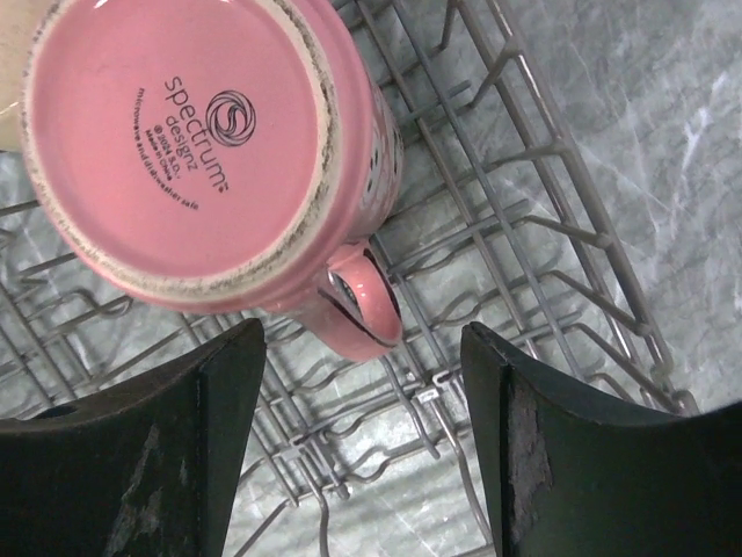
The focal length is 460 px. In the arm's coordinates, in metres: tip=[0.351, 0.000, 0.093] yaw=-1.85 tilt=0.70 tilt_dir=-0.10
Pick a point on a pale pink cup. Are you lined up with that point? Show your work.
Pale pink cup: at (212, 142)
Spot straight below the gripper: (385, 298)
Gap right in the image ≈ -0.029 m
Gap up in the image ≈ 0.054 m
Image right, in the arm's axes = (cos(yaw), sin(yaw)) = (cos(-1.85), sin(-1.85)) = (-0.276, -0.961)
Image up, in the arm's axes = (-sin(yaw), cos(yaw)) = (0.961, -0.276)
Move = gap right * image right + gap up * image up = -0.029 * (-0.276, -0.961) + 0.054 * (0.961, -0.276) = (0.060, 0.013) m
Target = tip + move = (0.351, 0.000) + (0.060, 0.013) = (0.411, 0.013) m
Distance to move = sqrt(0.060^2 + 0.013^2) = 0.061 m
Lined up (within 0.02 m)? 0.061 >= 0.02, so no
